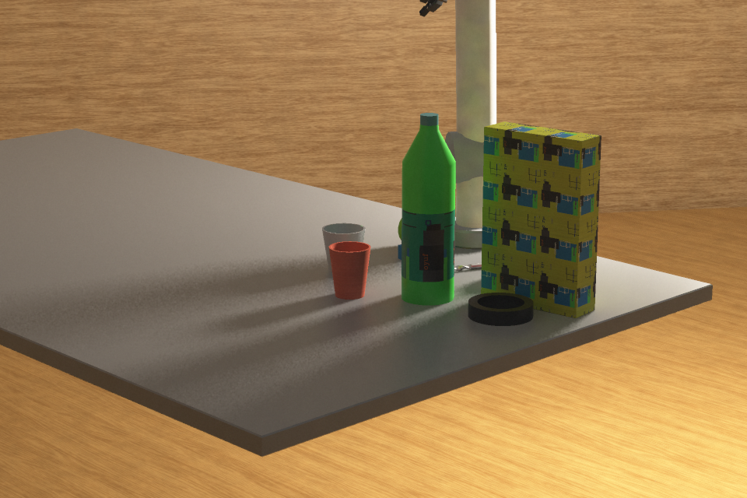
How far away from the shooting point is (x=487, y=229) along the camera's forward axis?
2.743m

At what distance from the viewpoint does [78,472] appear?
3.966 meters

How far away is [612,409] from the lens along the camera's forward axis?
437.6cm

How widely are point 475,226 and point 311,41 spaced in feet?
10.116

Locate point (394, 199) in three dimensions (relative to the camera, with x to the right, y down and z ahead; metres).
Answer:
(0.078, -0.187, 6.271)

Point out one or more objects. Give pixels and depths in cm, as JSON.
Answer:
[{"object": "bottle", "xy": [428, 217], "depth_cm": 269.8}]

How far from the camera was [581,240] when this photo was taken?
2642 millimetres

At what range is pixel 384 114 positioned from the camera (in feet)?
20.271

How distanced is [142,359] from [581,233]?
28.32 inches

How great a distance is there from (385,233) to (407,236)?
46.6cm

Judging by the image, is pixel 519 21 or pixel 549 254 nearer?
pixel 549 254

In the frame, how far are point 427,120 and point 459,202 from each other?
433mm

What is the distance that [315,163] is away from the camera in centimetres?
618.0

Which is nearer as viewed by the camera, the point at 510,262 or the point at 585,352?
the point at 510,262

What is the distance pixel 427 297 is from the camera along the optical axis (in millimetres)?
2734

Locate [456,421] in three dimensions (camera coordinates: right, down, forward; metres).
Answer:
(0.214, 0.446, 4.293)

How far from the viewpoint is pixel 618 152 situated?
638.1cm

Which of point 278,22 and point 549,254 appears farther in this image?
point 278,22
